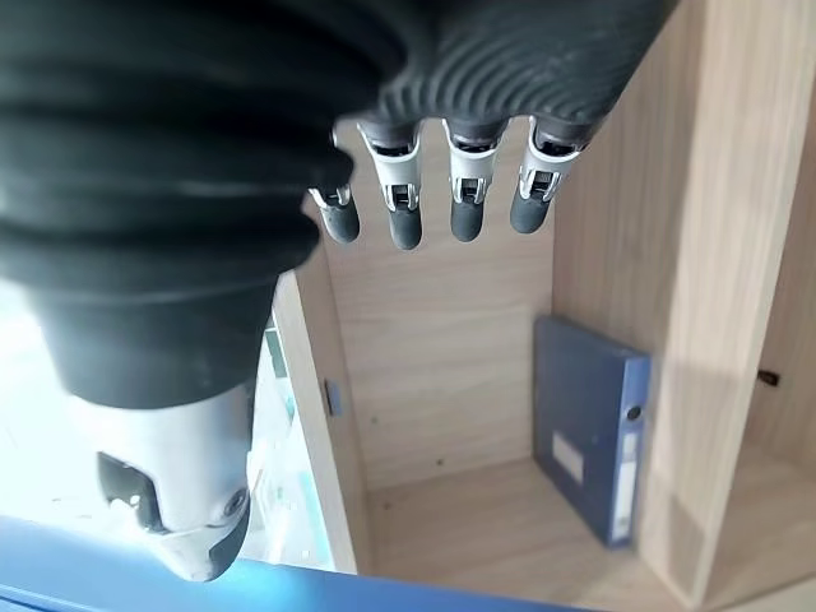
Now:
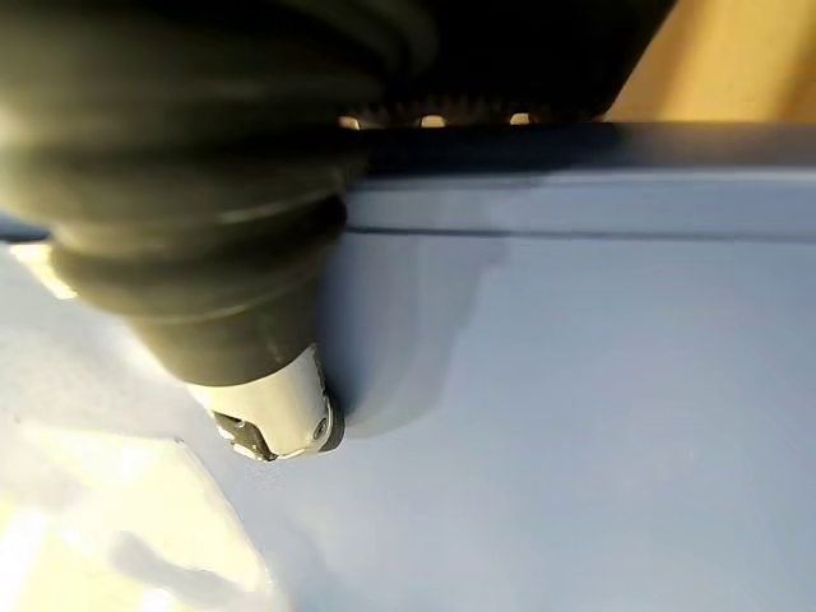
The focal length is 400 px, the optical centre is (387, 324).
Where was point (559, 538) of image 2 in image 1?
out of view
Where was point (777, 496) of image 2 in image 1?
out of view
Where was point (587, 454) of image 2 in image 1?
out of view
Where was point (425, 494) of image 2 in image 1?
out of view
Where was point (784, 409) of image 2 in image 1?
out of view
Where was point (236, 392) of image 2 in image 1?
on the gripper
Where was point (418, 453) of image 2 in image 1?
out of view
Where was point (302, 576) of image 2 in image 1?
out of view
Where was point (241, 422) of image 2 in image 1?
on the gripper
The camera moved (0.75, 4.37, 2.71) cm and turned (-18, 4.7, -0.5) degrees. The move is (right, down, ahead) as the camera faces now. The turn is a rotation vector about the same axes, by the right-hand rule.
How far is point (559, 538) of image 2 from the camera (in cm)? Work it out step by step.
In image 1: out of view, so can't triangulate
Depth by eye: about 16.2 cm
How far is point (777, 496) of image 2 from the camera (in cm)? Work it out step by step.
In image 1: out of view, so can't triangulate
Depth by eye: about 12.3 cm
